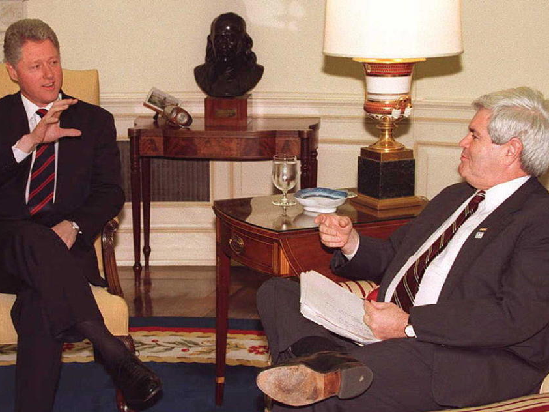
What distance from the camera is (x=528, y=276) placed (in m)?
1.97

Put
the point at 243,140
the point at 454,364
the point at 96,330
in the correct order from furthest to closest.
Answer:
the point at 243,140, the point at 96,330, the point at 454,364

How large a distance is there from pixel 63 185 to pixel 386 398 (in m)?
1.57

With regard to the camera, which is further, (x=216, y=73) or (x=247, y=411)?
(x=216, y=73)

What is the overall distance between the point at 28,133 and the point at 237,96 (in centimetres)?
150

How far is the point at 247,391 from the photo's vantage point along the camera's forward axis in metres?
3.11

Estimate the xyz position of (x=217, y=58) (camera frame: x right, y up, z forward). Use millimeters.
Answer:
(-298, 773, 4224)

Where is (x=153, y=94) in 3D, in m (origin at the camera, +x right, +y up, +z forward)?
(-0.63, 0.58, 4.20)

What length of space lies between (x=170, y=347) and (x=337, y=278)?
1.09 m

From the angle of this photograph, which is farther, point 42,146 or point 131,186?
point 131,186

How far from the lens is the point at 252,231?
2.66 metres

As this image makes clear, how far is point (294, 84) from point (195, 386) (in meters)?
2.05

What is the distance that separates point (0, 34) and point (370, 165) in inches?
101

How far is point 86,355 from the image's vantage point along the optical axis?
134 inches

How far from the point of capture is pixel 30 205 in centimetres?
296

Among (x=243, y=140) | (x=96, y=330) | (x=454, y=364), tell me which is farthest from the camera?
(x=243, y=140)

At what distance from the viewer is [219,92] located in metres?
4.24

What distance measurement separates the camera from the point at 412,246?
7.87ft

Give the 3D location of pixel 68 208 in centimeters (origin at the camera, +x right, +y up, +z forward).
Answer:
(-77, -1, 298)

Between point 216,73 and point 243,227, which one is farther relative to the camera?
point 216,73

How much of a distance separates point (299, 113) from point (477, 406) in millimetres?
2804

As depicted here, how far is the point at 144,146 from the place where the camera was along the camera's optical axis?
408 centimetres

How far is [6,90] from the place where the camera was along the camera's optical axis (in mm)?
3179
